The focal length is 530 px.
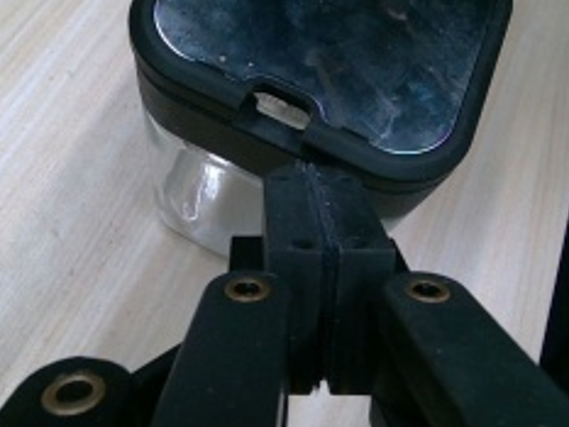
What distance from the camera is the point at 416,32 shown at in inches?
4.50

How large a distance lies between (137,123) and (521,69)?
16.8cm

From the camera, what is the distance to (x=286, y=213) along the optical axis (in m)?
0.086

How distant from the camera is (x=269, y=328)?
0.068 metres

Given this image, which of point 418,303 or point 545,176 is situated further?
point 545,176

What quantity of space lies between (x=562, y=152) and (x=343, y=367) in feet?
0.598

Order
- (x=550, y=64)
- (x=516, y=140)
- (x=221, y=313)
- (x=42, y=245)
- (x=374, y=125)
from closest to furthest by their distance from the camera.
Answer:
(x=221, y=313), (x=374, y=125), (x=42, y=245), (x=516, y=140), (x=550, y=64)

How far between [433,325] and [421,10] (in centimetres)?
7.8

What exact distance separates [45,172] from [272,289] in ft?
0.444

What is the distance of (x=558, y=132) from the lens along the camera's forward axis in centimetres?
22.7

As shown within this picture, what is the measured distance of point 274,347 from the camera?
6.5cm

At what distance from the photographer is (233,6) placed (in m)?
0.109

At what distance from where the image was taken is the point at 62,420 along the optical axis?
0.187 feet

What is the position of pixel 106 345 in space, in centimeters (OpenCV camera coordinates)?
(-5.5, 4.1, 16.3)

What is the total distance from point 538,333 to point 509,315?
1.2cm

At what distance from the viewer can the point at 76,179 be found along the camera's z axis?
0.596ft

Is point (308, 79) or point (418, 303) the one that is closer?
point (418, 303)

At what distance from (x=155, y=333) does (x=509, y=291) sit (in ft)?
0.412

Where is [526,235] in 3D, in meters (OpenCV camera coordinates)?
(0.092, 0.008, 0.204)

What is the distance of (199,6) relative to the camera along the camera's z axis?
0.107 metres

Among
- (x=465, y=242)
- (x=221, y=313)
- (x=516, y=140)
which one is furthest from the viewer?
(x=516, y=140)

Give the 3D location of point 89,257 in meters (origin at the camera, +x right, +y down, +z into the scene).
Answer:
(-0.064, 0.014, 0.172)
